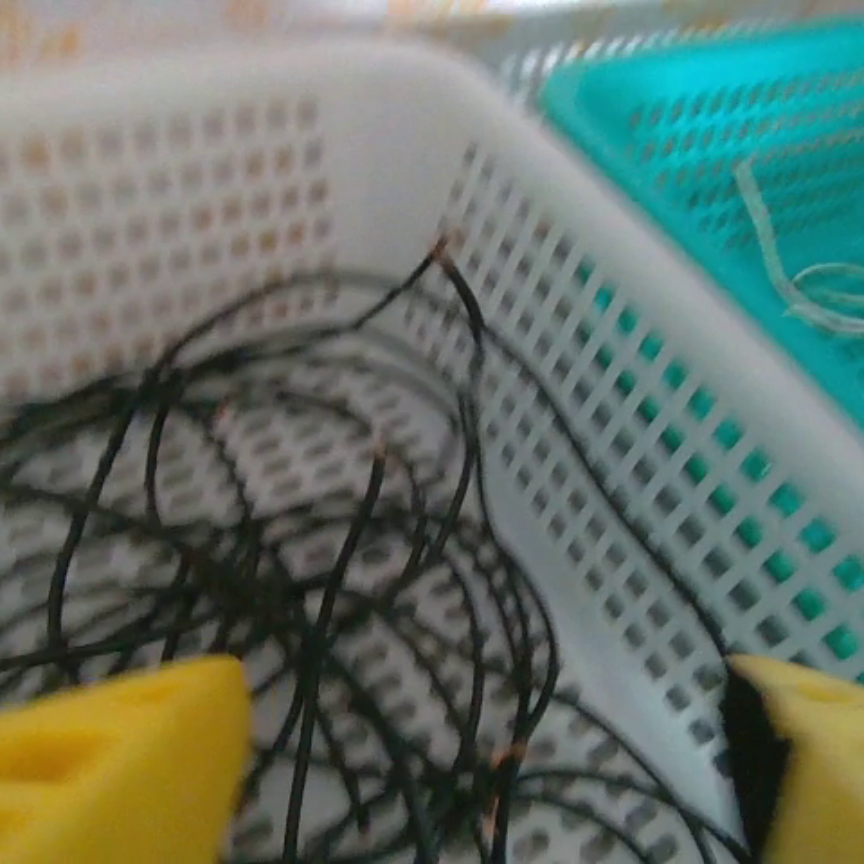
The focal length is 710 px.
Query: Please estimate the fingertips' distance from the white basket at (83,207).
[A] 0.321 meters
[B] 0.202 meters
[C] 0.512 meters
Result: B
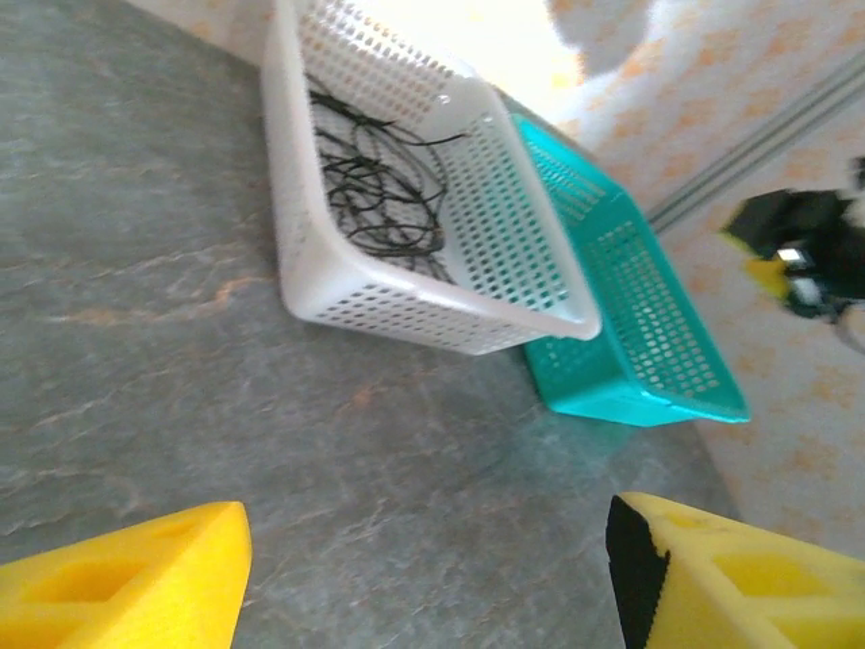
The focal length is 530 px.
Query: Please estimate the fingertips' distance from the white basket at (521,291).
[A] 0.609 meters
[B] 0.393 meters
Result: B
